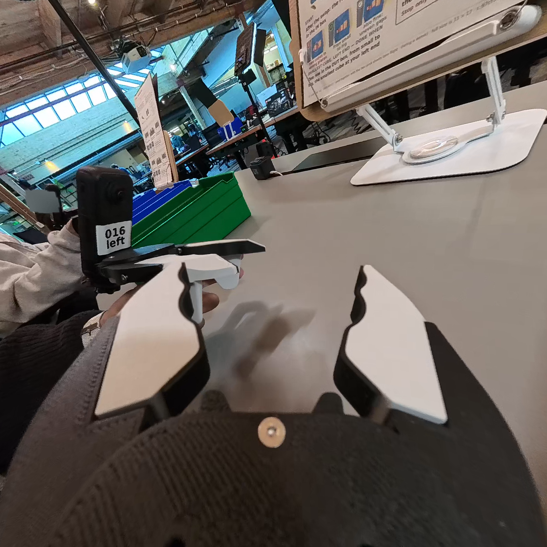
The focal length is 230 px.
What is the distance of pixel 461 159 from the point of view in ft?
1.045

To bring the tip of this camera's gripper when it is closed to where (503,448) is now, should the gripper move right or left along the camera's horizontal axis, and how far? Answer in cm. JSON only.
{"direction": "right", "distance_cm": 5.3}

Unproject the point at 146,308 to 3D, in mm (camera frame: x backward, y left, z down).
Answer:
(-89, 49, 14)

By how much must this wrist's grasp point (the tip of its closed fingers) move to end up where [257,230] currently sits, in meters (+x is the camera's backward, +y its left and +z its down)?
(-0.323, 0.033, -0.081)

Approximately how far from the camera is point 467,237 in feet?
0.737

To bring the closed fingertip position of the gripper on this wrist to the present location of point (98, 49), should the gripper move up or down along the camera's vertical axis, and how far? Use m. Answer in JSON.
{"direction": "up", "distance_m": 4.557}

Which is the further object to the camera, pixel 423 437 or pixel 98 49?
pixel 98 49

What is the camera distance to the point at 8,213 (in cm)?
426.2

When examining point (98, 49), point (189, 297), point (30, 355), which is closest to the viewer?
point (189, 297)

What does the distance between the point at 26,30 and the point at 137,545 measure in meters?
6.841

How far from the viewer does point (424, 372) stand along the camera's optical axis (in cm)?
6.8

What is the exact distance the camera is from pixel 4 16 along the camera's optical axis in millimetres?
3387

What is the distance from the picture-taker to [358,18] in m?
0.274

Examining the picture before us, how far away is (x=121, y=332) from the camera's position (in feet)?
0.259

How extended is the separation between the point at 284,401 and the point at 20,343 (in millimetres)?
314

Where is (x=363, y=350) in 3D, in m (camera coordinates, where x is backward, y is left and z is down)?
(-0.075, -0.029, 0.025)

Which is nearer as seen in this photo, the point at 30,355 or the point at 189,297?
the point at 189,297

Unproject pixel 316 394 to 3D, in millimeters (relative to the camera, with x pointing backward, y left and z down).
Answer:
(-182, -34, 95)

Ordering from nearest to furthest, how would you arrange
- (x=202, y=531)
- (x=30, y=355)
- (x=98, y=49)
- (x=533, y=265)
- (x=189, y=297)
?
(x=202, y=531) → (x=189, y=297) → (x=533, y=265) → (x=30, y=355) → (x=98, y=49)

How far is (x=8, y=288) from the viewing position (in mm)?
479

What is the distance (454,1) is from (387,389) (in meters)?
0.348

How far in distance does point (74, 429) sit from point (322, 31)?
0.462 m

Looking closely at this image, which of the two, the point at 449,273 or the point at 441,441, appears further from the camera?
the point at 449,273

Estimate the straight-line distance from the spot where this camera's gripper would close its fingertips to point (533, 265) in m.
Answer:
0.205

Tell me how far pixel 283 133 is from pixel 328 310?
8.448 feet

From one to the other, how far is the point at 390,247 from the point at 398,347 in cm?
21.5

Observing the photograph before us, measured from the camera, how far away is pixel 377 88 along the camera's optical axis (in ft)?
0.918
